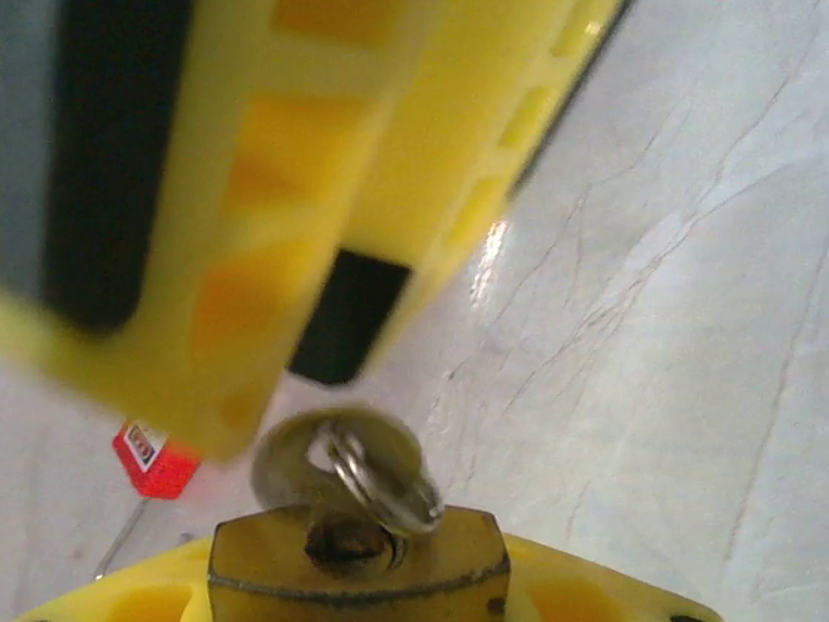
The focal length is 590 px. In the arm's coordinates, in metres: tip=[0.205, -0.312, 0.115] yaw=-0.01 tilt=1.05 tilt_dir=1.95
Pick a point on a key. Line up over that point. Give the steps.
Key: at (332, 457)
Spot straight below the gripper: (542, 592)
Offset right in the picture ≈ 0.014 m, after correcting for the viewing angle (in raw pixels, the point is left of the landing spot)
Offset up in the picture ≈ 0.007 m
Picture right, in the arm's axes = (cos(yaw), sin(yaw)) = (cos(-0.01), sin(-0.01)) = (1.000, -0.010)
Picture up, in the arm's axes = (-sin(yaw), cos(yaw)) = (0.010, 1.000)
Move = offset right * picture right + offset up * picture up = 0.014 * (1.000, -0.010) + 0.007 * (0.010, 1.000) = (0.014, 0.007) m
New position = tip + move = (0.205, -0.312) + (0.014, 0.007) = (0.219, -0.305) m
Length of the move = sqrt(0.014^2 + 0.007^2) = 0.016 m
Lined up before moving (within 0.02 m)? 0.016 < 0.02, so yes
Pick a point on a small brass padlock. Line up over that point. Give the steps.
Small brass padlock: at (359, 597)
Spot straight below the gripper: (542, 592)
Offset right in the picture ≈ 0.018 m, after correcting for the viewing angle (in raw pixels, the point is left of the landing spot)
Offset up in the picture ≈ -0.008 m
Picture right, in the arm's axes = (cos(yaw), sin(yaw)) = (cos(-0.01), sin(-0.01)) = (1.000, -0.010)
Picture up, in the arm's axes = (-sin(yaw), cos(yaw)) = (0.010, 1.000)
Move = offset right * picture right + offset up * picture up = 0.018 * (1.000, -0.010) + (-0.008) * (0.010, 1.000) = (0.018, -0.008) m
New position = tip + move = (0.205, -0.312) + (0.018, -0.008) = (0.223, -0.320) m
Length of the move = sqrt(0.018^2 + (-0.008)^2) = 0.01970 m
Lined up before moving (within 0.02 m)? 0.01970 < 0.02, so yes
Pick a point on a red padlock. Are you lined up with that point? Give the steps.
Red padlock: at (154, 456)
Spot straight below the gripper: (542, 592)
Offset right in the picture ≈ -0.155 m
Offset up in the picture ≈ 0.059 m
Picture right, in the arm's axes = (cos(yaw), sin(yaw)) = (cos(-0.01), sin(-0.01)) = (1.000, -0.010)
Picture up, in the arm's axes = (-sin(yaw), cos(yaw)) = (0.010, 1.000)
Move = offset right * picture right + offset up * picture up = -0.155 * (1.000, -0.010) + 0.059 * (0.010, 1.000) = (-0.154, 0.061) m
New position = tip + move = (0.205, -0.312) + (-0.154, 0.061) = (0.051, -0.251) m
Length of the move = sqrt((-0.154)^2 + 0.061^2) = 0.166 m
Lined up (within 0.02 m)? 0.166 >= 0.02, so no
